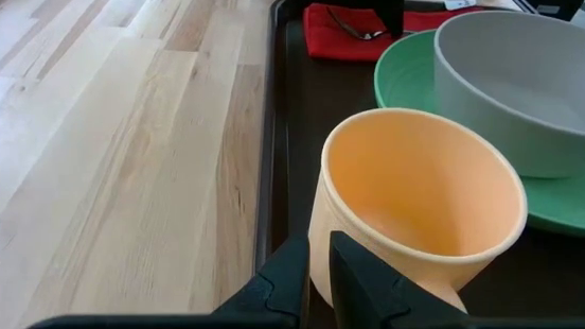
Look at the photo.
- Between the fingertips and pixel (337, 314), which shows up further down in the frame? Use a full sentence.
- In the frame, pixel (337, 314) appears further down.
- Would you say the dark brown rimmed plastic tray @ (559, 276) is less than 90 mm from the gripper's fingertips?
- No
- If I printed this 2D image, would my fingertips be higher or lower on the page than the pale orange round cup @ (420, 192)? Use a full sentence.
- The fingertips are lower in the 2D image.
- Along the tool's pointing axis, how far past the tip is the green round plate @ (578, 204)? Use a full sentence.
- Projected onto the approach axis, the distance from the fingertips to the green round plate @ (578, 204) comes to 13.2 cm.
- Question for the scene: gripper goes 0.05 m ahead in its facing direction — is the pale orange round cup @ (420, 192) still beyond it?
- Yes
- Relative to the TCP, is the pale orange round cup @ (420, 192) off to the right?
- Yes
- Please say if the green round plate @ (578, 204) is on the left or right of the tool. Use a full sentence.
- The side of the gripper that the green round plate @ (578, 204) is on is the right.
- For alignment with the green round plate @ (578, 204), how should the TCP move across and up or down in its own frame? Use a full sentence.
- The in-plane displacement from the gripper axis to the green round plate @ (578, 204) amounts to 19.7 cm to the right and 3.9 cm down.
